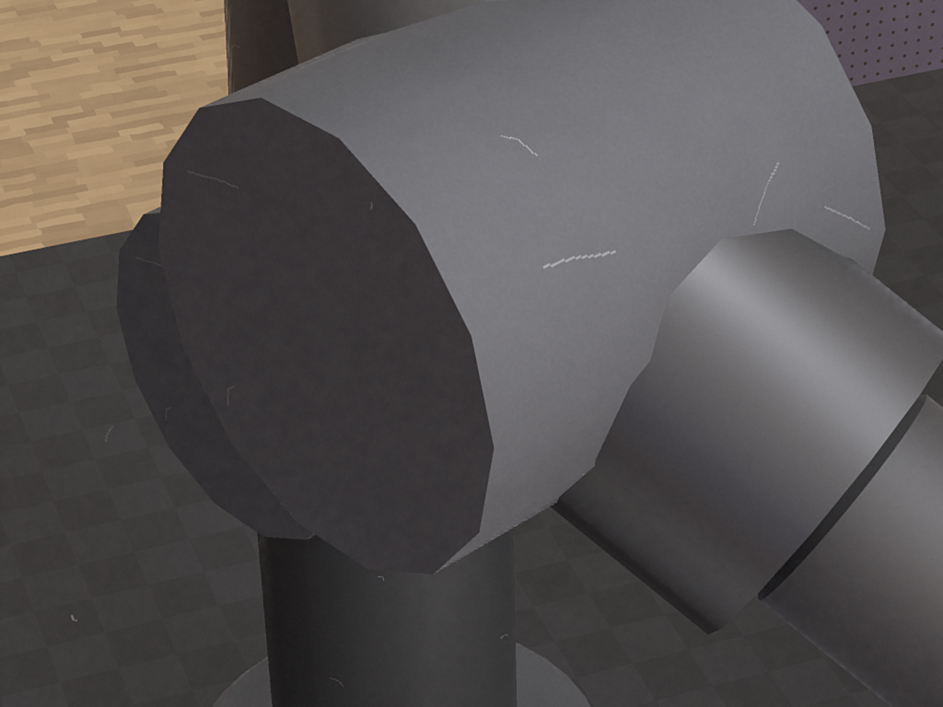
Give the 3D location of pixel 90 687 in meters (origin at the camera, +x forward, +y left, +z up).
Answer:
(0.866, 0.117, -0.102)

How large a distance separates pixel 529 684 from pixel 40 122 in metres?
2.356

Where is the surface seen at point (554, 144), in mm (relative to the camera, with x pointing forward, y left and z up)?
(458, -14, 34)

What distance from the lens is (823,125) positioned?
19.20 inches

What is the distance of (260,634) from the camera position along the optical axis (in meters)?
0.885

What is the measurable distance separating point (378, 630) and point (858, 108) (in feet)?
0.899

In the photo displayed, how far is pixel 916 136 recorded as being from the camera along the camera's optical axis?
44.75 inches

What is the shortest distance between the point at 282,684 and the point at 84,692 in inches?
5.07

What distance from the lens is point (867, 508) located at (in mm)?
476

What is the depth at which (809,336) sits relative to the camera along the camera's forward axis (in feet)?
1.546

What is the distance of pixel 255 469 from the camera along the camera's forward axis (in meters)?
0.510

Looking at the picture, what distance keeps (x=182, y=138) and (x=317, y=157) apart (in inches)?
1.51

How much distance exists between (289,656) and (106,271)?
0.352 metres

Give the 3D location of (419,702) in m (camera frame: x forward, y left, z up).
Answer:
(0.739, 0.014, -0.091)

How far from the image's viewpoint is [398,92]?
459 millimetres

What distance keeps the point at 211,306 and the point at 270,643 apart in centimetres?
27.6

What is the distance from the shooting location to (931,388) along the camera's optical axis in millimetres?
988

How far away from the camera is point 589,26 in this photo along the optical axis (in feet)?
1.565
